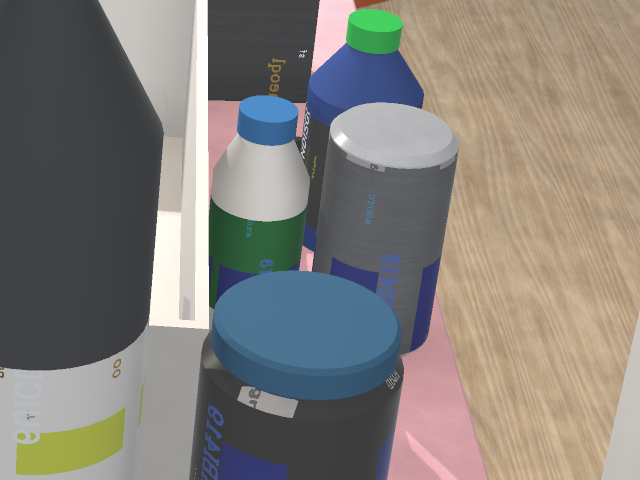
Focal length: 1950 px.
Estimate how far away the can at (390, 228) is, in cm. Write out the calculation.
Real size: about 6.4 cm
Edges: (319, 216), (443, 237)
Size in the image = sqrt((443 - 319)^2 + (237 - 216)^2) = 126 px
Depth = focal length * real size / size in the image = 1950 * 6.4 / 126 = 99.0 cm
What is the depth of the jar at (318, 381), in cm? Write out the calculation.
Real size: about 7.9 cm
Edges: (199, 370), (400, 389)
Size in the image = sqrt((400 - 199)^2 + (389 - 370)^2) = 202 px
Depth = focal length * real size / size in the image = 1950 * 7.9 / 202 = 76.3 cm
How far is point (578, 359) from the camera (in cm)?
220.3
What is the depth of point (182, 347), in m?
0.814
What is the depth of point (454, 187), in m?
2.525
